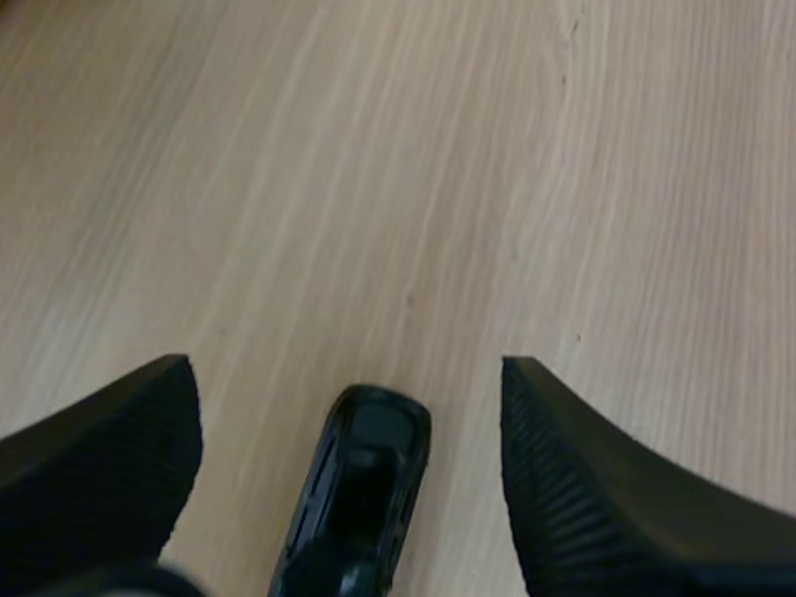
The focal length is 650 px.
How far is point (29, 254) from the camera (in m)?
0.179
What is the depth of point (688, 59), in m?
0.237
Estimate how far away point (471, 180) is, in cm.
20.8
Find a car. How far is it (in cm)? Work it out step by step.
Location: (356, 484)
Opposite edges: (303, 487), (409, 518)
Apparent span = √((409 − 303)² + (518 − 487)²) = 110 px
True span ≈ 2.7 cm
Depth = focal length × true span / apparent span = 650 × 2.7 / 110 = 16.0 cm
